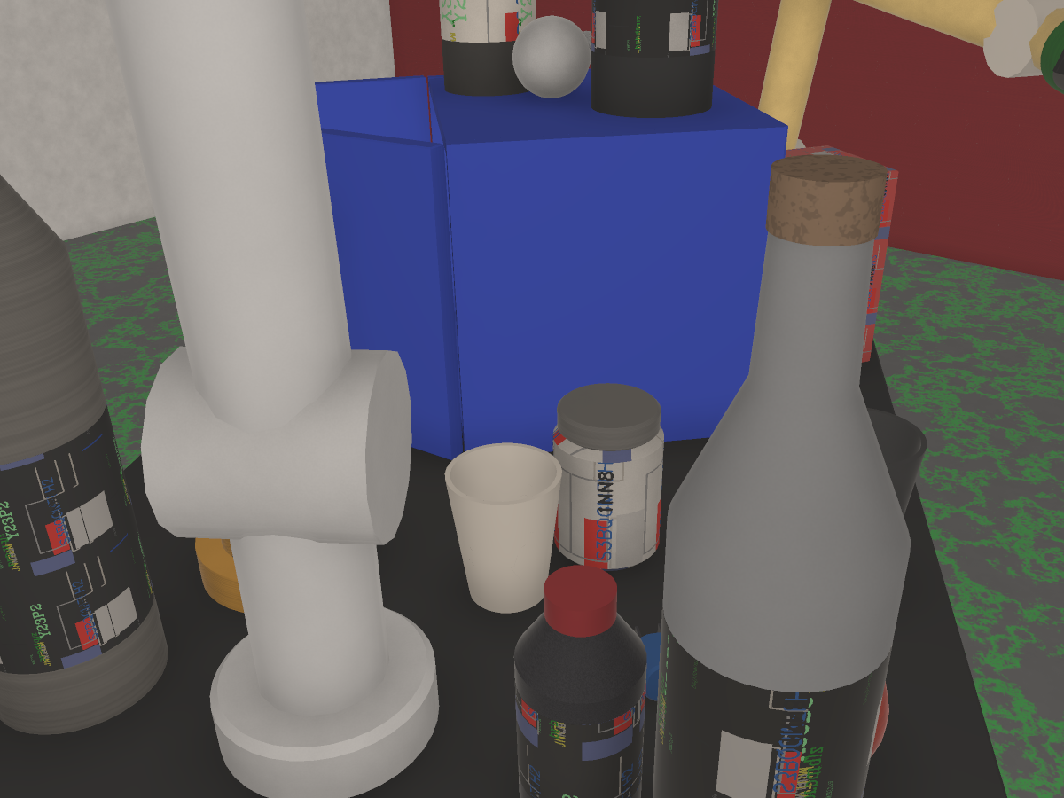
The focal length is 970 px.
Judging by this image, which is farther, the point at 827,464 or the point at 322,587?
the point at 322,587

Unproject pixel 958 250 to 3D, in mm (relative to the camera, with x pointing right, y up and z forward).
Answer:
(1447, 504, 3277)

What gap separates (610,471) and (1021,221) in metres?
3.05

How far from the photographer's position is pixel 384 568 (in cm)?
60.0

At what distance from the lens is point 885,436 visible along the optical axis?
56.7 cm

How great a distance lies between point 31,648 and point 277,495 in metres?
0.18

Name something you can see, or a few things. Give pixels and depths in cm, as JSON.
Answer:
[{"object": "bulb", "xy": [551, 56], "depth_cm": 70.8}]

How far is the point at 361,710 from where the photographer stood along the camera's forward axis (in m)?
0.45

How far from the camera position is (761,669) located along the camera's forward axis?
0.964 ft

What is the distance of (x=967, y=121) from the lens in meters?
3.11

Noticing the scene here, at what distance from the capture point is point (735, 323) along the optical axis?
0.69m

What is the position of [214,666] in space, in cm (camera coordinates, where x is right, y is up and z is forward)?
(-17.3, -14.5, 52.6)

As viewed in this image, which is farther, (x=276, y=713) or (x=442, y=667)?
(x=442, y=667)

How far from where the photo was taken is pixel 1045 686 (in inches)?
60.07

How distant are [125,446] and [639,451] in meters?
2.00

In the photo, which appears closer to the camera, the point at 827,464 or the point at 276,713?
the point at 827,464

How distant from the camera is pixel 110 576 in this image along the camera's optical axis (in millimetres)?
470

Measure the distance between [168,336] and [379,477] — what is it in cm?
266.5
